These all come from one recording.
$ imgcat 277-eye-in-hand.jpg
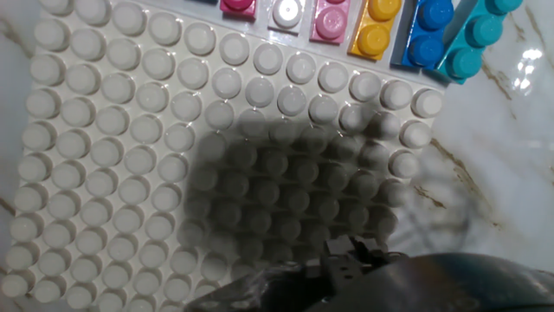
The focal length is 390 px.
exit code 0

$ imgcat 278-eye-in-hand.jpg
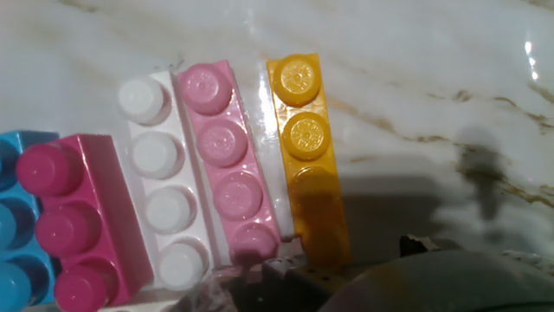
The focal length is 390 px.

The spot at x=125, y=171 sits 24.9 cm from the camera.
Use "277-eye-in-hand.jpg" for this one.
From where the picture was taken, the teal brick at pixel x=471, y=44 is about 35.4 cm away.
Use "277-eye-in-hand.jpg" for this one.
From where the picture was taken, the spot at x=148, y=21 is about 34.6 cm away.
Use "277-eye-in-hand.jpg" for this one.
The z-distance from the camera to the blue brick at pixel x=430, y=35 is 35.3 cm.
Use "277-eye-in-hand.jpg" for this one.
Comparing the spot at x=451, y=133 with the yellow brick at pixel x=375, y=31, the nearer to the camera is the yellow brick at pixel x=375, y=31.
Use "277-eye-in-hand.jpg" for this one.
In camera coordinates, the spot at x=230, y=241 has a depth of 40.7 cm.
